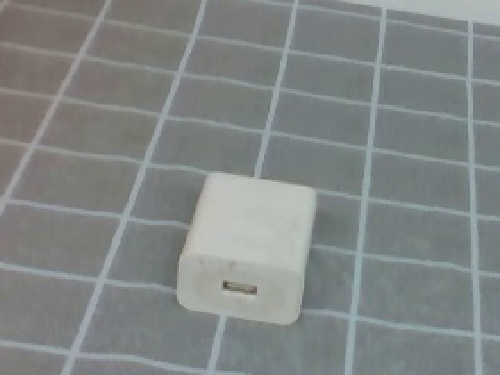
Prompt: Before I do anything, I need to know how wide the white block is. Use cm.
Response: about 4.5 centimetres

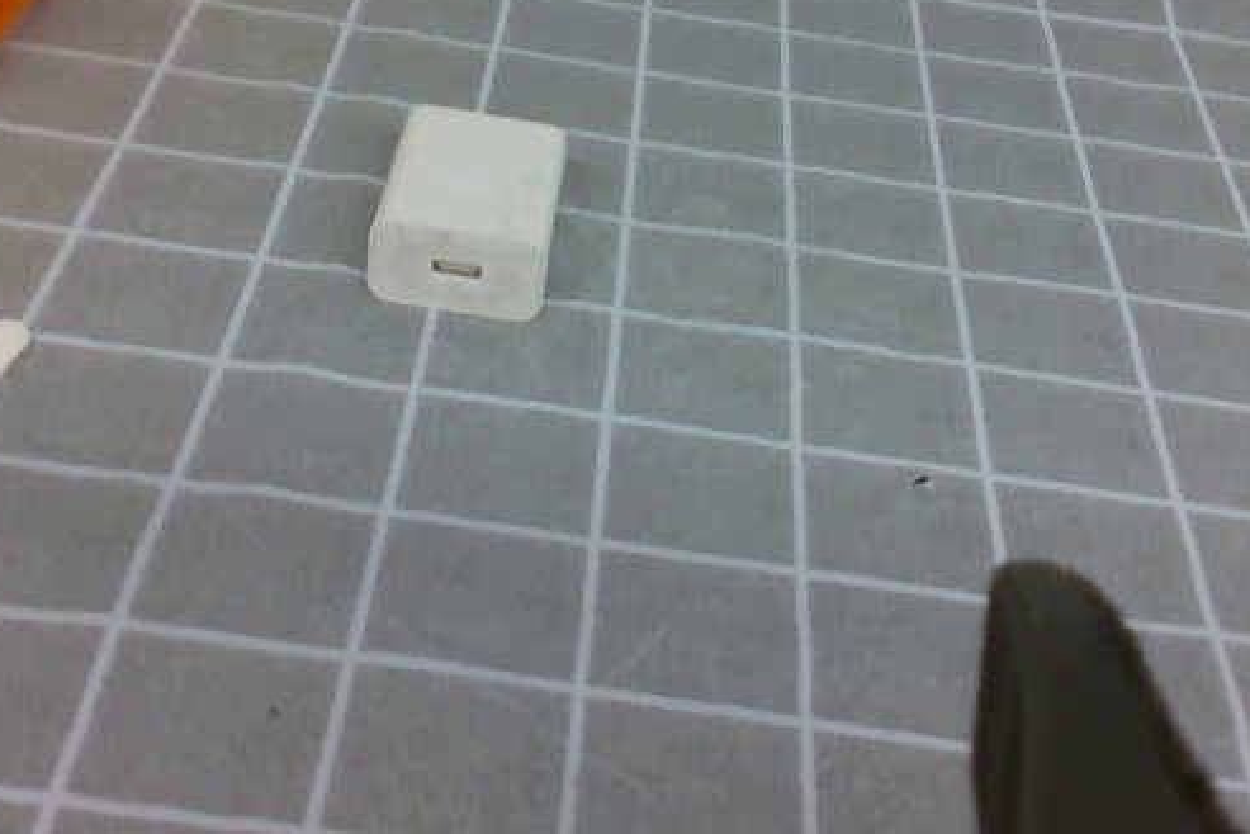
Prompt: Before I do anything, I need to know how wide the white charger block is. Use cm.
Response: about 4.5 centimetres

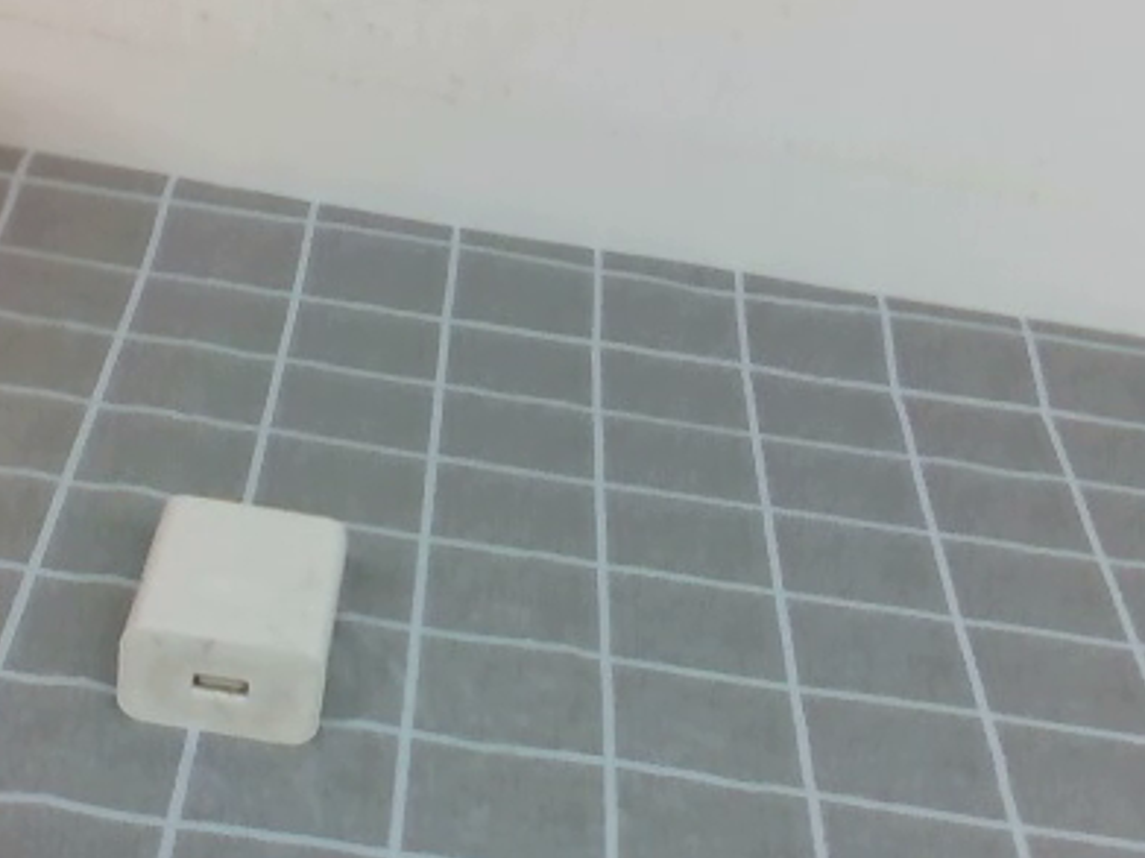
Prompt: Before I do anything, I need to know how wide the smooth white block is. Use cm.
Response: about 4.4 centimetres

